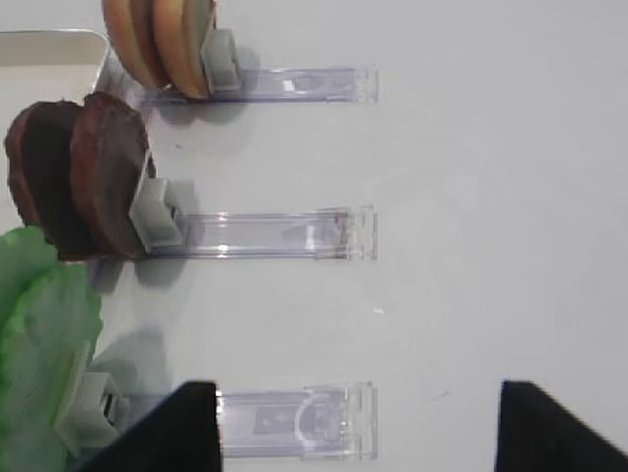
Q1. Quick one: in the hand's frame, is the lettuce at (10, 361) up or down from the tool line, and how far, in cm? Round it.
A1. down 4 centimetres

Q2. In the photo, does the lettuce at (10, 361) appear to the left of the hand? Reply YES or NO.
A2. YES

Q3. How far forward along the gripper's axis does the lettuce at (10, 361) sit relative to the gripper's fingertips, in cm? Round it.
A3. 10 centimetres

